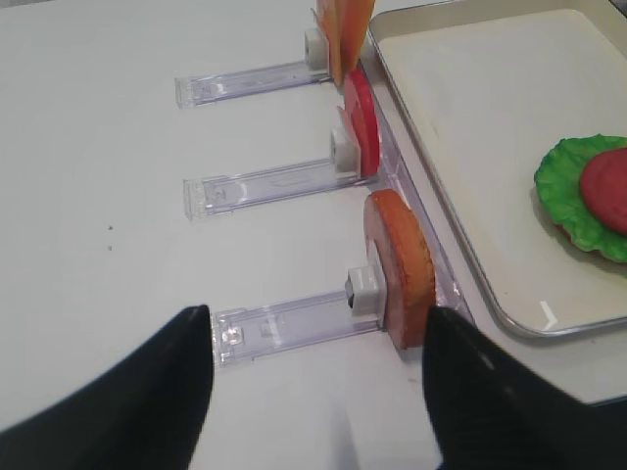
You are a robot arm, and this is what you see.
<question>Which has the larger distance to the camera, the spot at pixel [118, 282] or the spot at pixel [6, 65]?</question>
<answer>Probably the spot at pixel [6, 65].</answer>
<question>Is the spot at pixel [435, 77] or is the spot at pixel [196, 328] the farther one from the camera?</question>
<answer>The spot at pixel [435, 77] is the more distant one.</answer>
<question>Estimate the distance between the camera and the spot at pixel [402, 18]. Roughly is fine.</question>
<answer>It's 50 centimetres away.</answer>
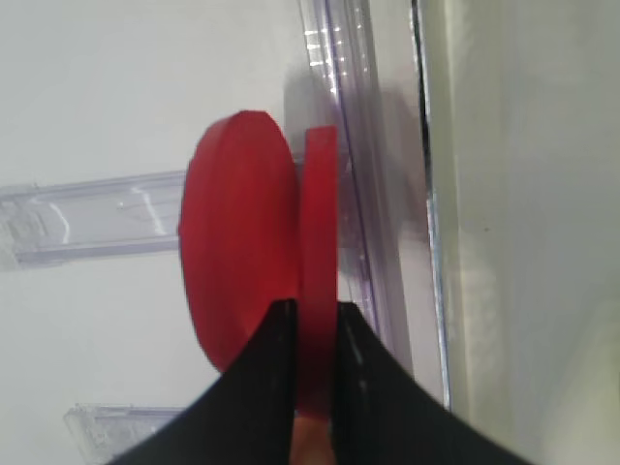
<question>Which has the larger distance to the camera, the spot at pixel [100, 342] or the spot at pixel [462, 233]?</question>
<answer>Probably the spot at pixel [100, 342].</answer>
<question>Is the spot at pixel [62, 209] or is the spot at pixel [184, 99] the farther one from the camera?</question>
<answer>The spot at pixel [62, 209] is the more distant one.</answer>
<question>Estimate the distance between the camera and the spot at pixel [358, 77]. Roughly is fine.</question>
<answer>It's 16 centimetres away.</answer>
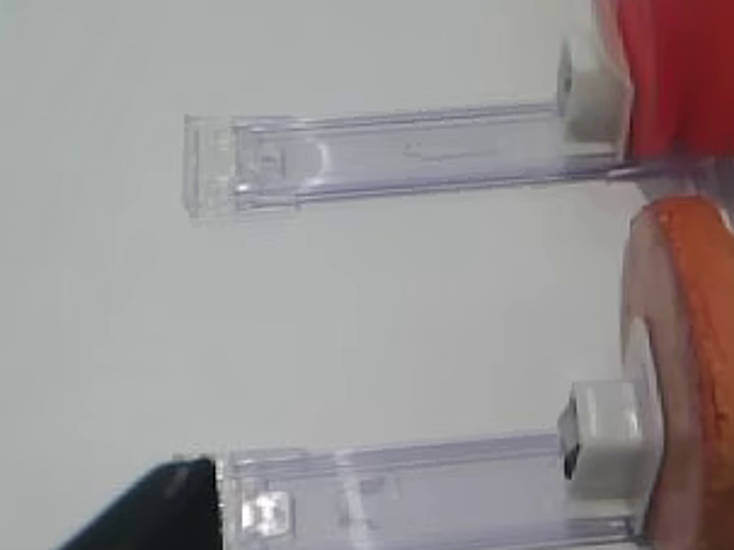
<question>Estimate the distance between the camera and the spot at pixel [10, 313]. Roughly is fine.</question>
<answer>It's 38 centimetres away.</answer>
